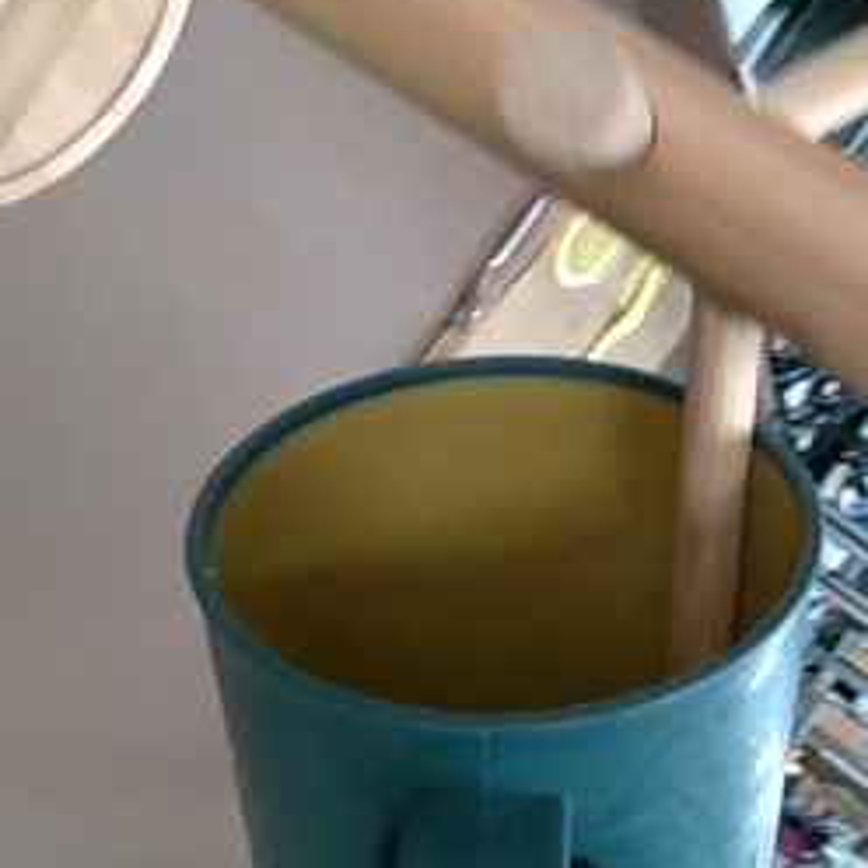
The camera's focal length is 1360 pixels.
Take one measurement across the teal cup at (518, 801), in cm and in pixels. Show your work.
Physical size ≈ 6.8 cm
Edge pixels: (252, 859), (789, 743)
Size in pixels = √((789 - 252)² + (859 - 743)²) = 549 px
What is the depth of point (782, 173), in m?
0.165
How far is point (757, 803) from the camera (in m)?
0.165
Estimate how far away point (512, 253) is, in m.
0.720
